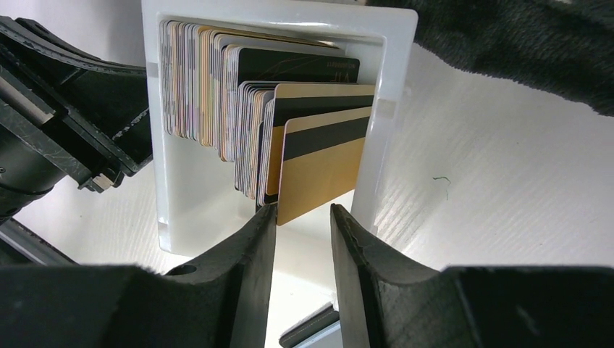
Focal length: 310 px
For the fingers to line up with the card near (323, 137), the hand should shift 10 mm to the right.
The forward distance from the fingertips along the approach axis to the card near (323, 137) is 25 mm.
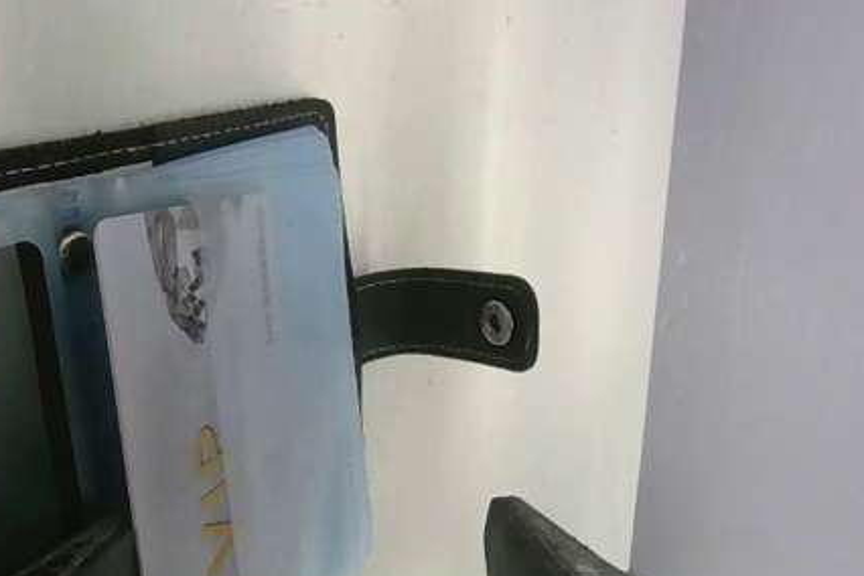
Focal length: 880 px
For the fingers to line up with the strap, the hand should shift 31 mm to the right.
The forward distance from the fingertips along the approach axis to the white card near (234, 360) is 22 mm.
